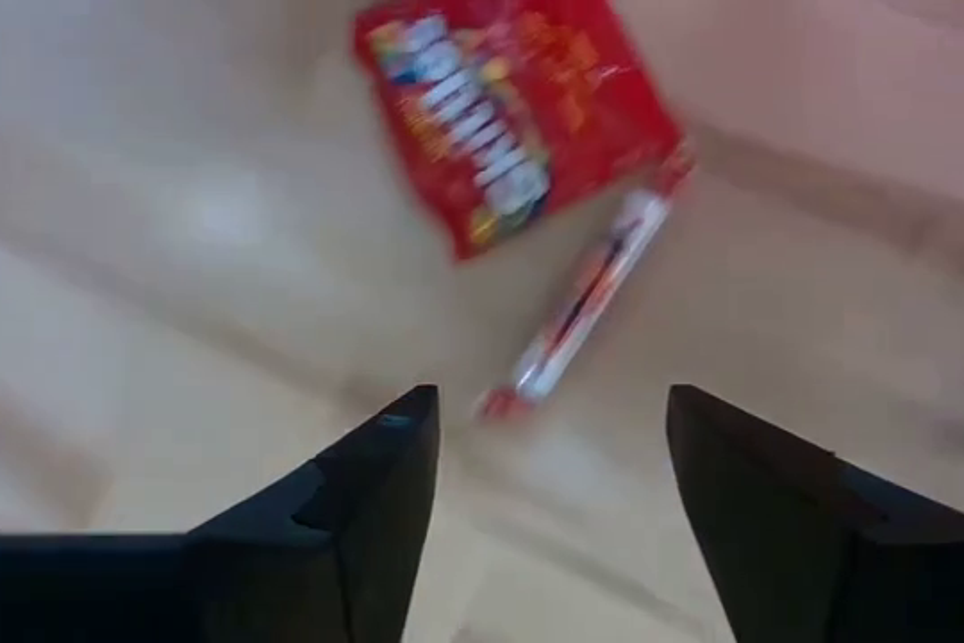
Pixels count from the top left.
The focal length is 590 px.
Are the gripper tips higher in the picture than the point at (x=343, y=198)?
no
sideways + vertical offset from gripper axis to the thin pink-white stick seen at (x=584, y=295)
1.0 centimetres to the right, then 0.3 centimetres up
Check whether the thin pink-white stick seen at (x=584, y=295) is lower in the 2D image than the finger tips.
no
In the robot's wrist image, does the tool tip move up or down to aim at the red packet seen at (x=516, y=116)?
up
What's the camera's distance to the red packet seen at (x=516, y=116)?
16.3 centimetres
